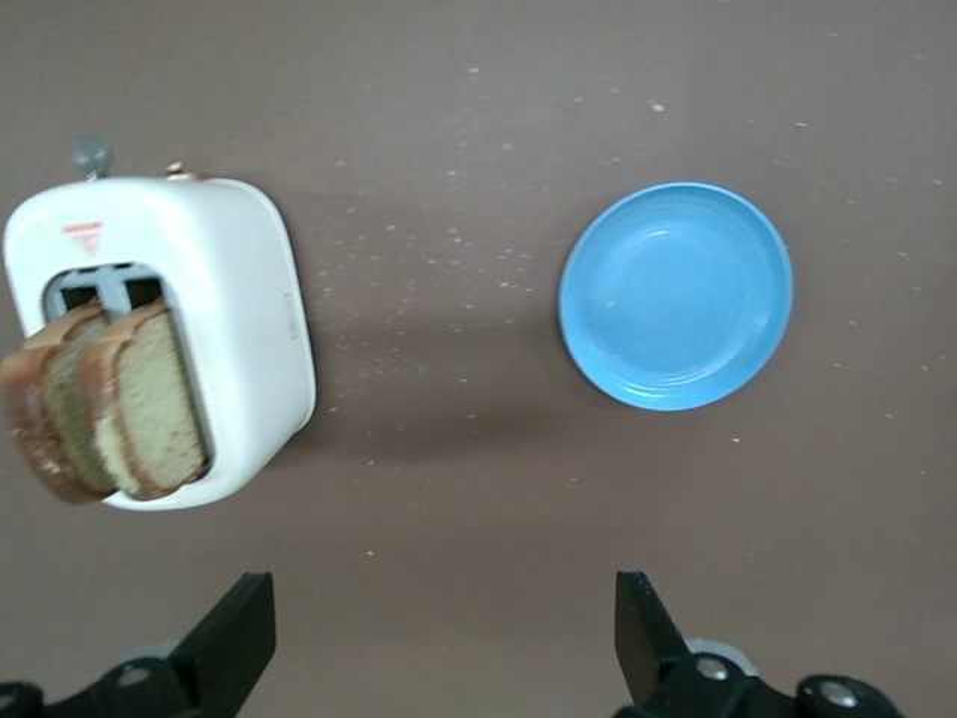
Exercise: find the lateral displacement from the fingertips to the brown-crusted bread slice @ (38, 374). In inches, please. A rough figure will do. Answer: Looks like 9in to the left.
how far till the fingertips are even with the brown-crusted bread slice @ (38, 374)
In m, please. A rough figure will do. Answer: I'd say 0.14m.
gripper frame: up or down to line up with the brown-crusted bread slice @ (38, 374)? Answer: It's up in the gripper's frame.
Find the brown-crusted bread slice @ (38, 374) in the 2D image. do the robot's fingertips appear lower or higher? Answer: The robot's fingertips are lower in the 2D image.
